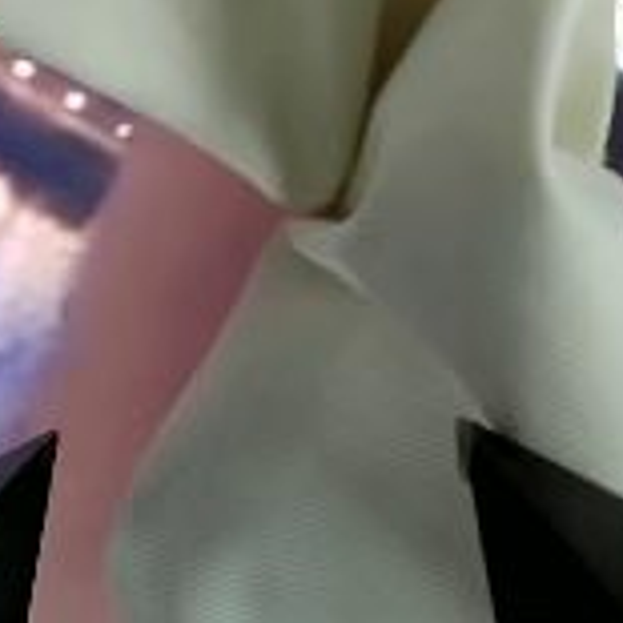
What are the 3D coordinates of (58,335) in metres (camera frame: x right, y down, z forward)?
(-0.058, 0.006, 0.219)

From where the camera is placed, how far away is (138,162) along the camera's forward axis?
0.21 meters

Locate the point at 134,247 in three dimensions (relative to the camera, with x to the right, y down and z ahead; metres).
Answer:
(-0.041, -0.015, 0.222)

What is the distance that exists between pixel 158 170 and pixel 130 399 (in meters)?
0.06

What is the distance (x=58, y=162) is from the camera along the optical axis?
0.664 ft

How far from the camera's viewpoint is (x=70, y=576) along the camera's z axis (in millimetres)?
250

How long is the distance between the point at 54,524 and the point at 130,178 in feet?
0.30

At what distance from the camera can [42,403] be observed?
8.82 inches

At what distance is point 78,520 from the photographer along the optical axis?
245 millimetres

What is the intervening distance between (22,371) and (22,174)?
47 millimetres

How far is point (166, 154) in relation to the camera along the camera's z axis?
21.8 centimetres

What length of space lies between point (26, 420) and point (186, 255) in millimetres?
55

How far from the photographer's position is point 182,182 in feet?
0.73

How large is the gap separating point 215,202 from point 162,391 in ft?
0.17

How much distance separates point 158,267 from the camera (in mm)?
229

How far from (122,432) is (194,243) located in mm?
52

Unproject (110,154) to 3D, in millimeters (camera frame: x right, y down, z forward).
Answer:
(-44, -34, 209)

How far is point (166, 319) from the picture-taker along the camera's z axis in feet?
0.78
